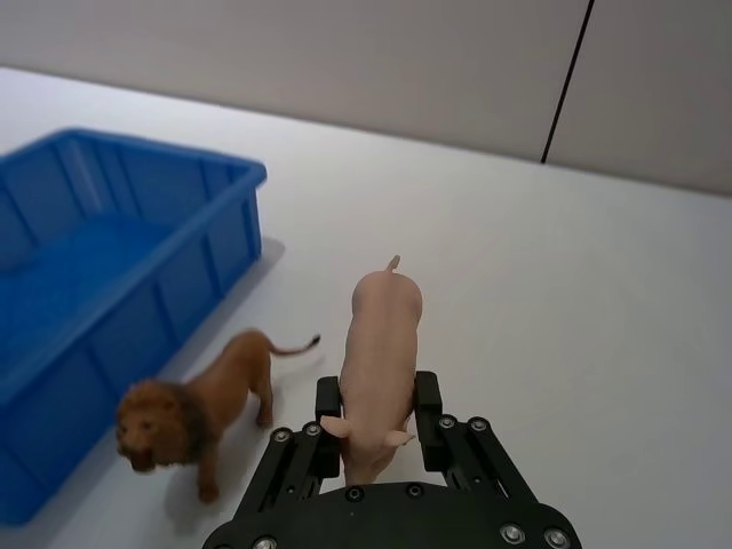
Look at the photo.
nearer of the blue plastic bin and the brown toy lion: the brown toy lion
